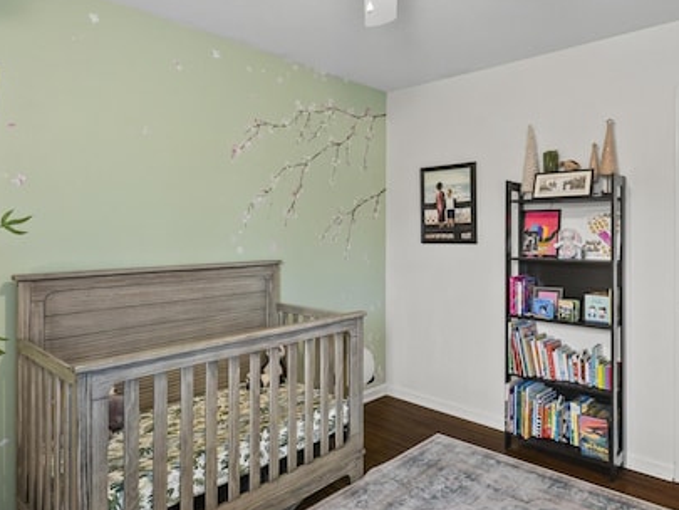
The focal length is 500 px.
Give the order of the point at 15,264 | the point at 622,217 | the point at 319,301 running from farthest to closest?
the point at 319,301, the point at 622,217, the point at 15,264

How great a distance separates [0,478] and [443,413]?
98.7 inches

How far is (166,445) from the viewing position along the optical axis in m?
1.88

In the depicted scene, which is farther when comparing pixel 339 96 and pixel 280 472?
pixel 339 96

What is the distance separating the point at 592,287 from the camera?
278cm

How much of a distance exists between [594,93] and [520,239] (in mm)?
919

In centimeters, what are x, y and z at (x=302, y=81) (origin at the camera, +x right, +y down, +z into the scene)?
(-23, -112, 321)

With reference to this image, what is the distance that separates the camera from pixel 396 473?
104 inches

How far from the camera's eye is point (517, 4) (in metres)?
2.28

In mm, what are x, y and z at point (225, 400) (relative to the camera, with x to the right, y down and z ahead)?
(-576, 736, 2658)

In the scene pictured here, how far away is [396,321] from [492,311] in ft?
2.71

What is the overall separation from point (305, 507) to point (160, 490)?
795 mm

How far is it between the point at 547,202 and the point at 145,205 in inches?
84.7

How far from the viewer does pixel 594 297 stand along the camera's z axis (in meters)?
2.67

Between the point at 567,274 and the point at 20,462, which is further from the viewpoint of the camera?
the point at 567,274

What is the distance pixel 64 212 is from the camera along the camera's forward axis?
230 cm

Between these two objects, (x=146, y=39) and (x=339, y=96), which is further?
(x=339, y=96)

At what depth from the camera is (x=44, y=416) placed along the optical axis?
1938mm

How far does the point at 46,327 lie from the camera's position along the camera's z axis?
7.23 ft

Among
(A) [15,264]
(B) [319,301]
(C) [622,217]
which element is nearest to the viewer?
(A) [15,264]

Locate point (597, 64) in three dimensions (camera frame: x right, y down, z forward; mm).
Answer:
(1451, -1068, 2700)

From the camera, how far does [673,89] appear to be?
2439mm

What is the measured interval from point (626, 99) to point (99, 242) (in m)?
2.78
